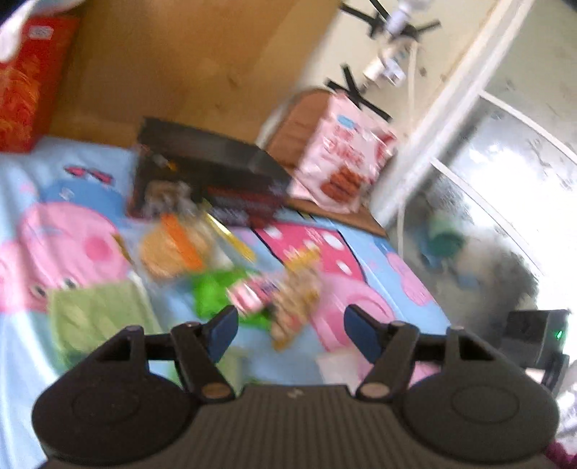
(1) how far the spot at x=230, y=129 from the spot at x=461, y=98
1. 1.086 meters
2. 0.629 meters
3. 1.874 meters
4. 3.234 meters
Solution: 2. 0.629 meters
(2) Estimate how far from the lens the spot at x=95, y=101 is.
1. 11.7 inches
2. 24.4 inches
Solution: 1. 11.7 inches
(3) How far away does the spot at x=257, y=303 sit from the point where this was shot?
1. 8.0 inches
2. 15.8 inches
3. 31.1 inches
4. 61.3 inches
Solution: 1. 8.0 inches
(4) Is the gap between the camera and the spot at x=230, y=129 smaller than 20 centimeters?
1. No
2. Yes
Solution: 1. No
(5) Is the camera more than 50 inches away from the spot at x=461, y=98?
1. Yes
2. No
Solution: 2. No
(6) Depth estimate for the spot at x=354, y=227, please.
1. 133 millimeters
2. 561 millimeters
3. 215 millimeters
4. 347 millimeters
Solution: 2. 561 millimeters
